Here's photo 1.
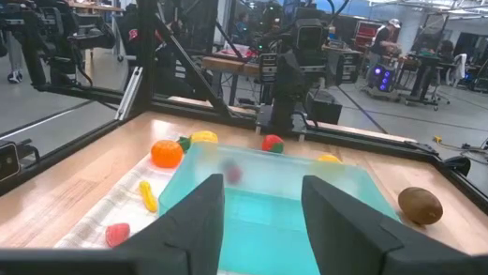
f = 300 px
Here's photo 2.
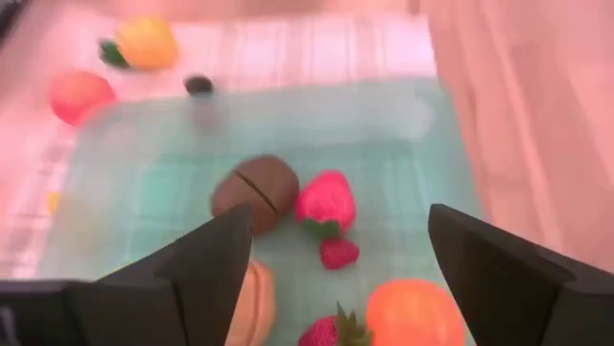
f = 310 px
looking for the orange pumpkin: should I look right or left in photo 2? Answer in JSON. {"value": "right"}
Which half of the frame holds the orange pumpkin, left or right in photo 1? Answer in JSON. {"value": "left"}
